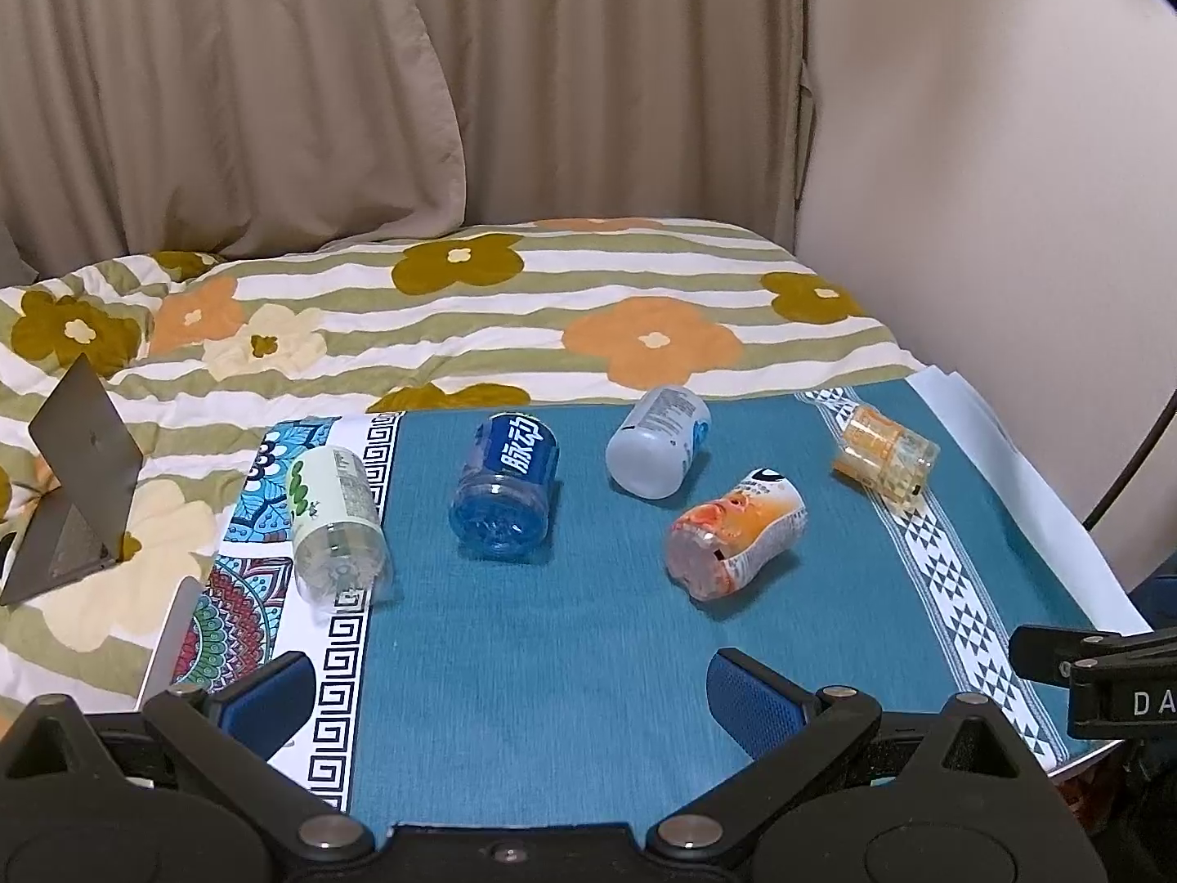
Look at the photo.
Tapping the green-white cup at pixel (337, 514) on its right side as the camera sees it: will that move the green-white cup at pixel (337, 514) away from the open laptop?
no
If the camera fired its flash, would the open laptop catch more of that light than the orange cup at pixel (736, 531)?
no
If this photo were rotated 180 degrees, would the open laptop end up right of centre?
yes
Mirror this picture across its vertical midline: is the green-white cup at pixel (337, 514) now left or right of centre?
right
